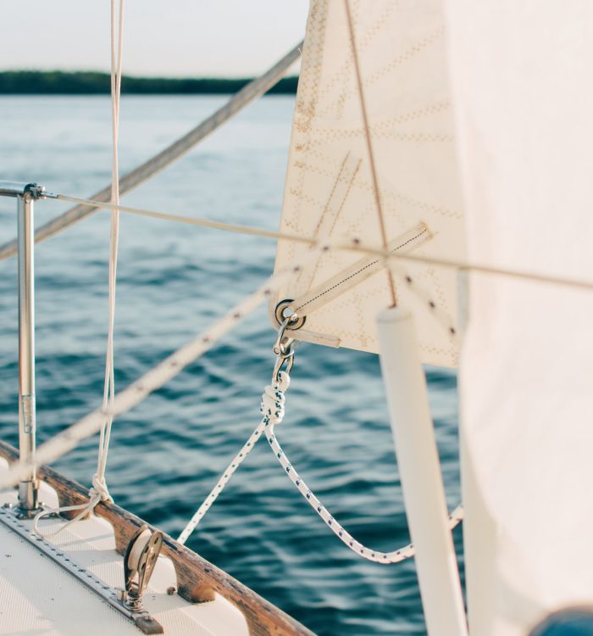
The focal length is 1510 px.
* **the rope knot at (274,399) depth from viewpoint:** 2.29 m
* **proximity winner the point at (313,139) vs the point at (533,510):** the point at (533,510)
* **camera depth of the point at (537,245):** 1.63 m
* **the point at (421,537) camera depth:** 1.60 m
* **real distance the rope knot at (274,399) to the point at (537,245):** 0.75 m
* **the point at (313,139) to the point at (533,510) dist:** 0.74 m
